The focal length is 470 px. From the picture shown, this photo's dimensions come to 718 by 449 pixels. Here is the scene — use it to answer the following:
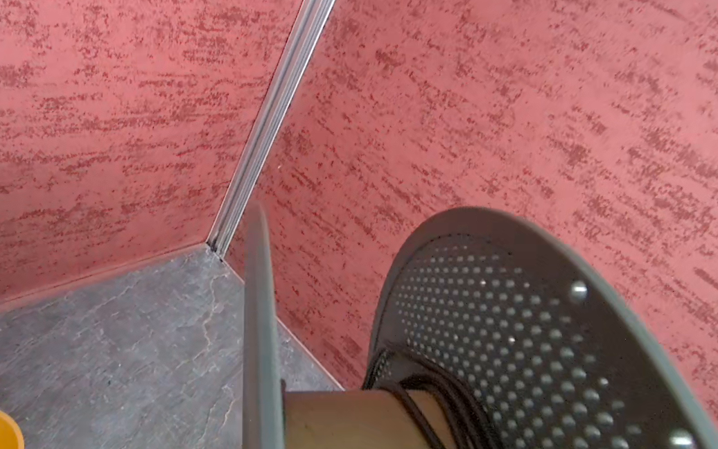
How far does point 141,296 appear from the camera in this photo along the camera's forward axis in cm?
70.4

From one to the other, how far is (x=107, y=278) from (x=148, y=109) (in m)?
0.28

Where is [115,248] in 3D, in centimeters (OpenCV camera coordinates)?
(-40.1, 3.6, 70.4)

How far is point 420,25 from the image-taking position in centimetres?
69.8

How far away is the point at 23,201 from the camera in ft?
1.67

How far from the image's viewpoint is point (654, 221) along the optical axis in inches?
24.37

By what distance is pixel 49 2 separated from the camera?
15.99 inches

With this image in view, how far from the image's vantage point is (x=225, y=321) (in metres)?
0.77

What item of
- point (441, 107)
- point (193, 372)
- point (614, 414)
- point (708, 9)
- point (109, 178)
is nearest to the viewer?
point (614, 414)

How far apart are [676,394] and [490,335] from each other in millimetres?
48

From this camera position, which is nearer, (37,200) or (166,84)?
(37,200)

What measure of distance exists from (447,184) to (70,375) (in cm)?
57.5

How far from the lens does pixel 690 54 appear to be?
58.0cm

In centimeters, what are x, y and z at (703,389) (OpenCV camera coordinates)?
(38.4, 17.8, 62.7)

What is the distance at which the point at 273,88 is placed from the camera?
79.6 cm

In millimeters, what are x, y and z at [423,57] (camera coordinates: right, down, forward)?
(82, -221, 703)

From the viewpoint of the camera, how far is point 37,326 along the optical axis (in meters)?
0.56

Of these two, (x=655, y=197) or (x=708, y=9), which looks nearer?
(x=708, y=9)

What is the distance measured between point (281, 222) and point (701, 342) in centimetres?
60.1

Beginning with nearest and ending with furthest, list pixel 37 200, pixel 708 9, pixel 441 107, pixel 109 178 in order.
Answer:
pixel 37 200 < pixel 708 9 < pixel 109 178 < pixel 441 107

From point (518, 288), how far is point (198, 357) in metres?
0.65

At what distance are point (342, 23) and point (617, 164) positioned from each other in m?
0.42
